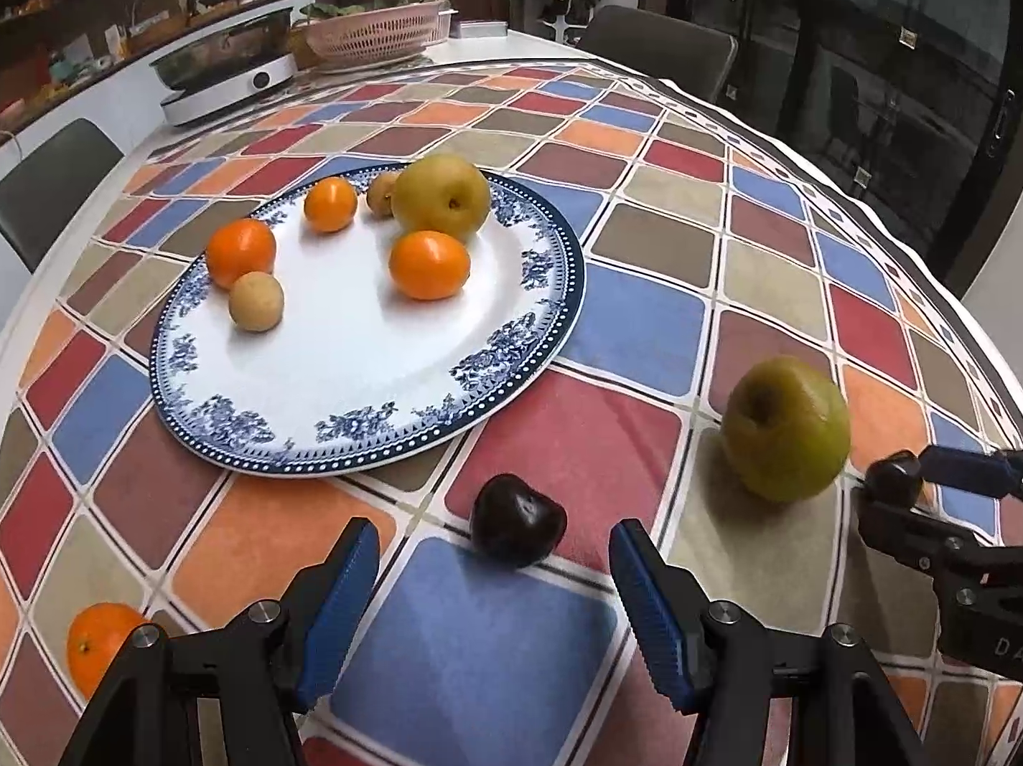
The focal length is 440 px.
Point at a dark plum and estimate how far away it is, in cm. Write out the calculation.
Location: (517, 531)
Endpoints: (474, 500), (552, 551)
Apparent size = √((552 − 474)² + (551 − 500)²) = 93 px
True size ≈ 2.6 cm
Depth = focal length × true size ÷ apparent size = 440 × 2.6 ÷ 93 = 12.3 cm
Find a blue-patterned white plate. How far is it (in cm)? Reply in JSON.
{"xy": [385, 422], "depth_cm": 14.6}
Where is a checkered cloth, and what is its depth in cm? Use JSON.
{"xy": [643, 328], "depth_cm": 18.4}
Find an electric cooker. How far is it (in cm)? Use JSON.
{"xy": [227, 81], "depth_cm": 42.0}
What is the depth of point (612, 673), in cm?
11.0
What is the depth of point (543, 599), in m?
0.124
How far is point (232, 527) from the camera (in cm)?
13.5
